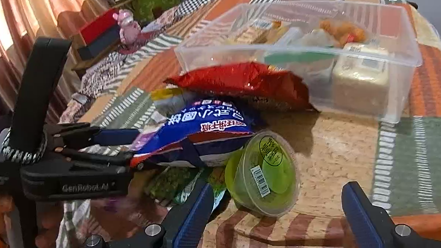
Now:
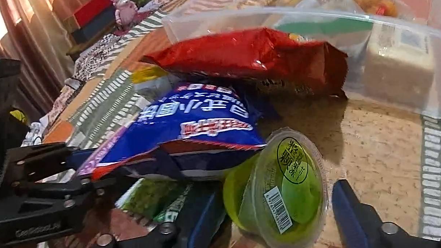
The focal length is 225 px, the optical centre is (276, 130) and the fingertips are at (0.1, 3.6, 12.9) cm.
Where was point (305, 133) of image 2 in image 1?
[282, 135]
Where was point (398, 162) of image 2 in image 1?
[356, 156]
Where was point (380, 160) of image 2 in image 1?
[341, 155]
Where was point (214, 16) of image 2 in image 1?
[215, 50]
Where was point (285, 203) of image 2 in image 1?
[265, 177]
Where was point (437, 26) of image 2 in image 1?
[394, 50]
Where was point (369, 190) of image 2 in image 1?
[331, 176]
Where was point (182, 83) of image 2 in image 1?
[196, 100]
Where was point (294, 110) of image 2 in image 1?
[278, 119]
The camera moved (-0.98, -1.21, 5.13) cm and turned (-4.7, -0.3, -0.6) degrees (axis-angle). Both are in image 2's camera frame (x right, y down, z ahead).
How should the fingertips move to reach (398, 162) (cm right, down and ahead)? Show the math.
Match in image 1: (356, 156)
Lens distortion: too large to triangulate
Estimated depth ≈ 12.2 cm
Right of the camera ≈ 7.5 cm
Down from the camera ≈ 1.9 cm
From the fingertips = (right, down, depth) − fingertips = (7.5, 1.9, 12.2) − (0.1, 3.6, 12.9) = (7.4, -1.7, -0.7) cm
Would the fingertips close on that exact spot? no
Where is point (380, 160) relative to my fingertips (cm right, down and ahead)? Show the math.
Match in image 1: (341, 155)
Lens distortion: too large to triangulate
Estimated depth ≈ 12.4 cm
Right of the camera ≈ 6.3 cm
Down from the camera ≈ 1.8 cm
From the fingertips = (right, down, depth) − fingertips = (6.3, 1.8, 12.4) − (0.1, 3.6, 12.9) = (6.2, -1.8, -0.5) cm
Would the fingertips close on that exact spot? no
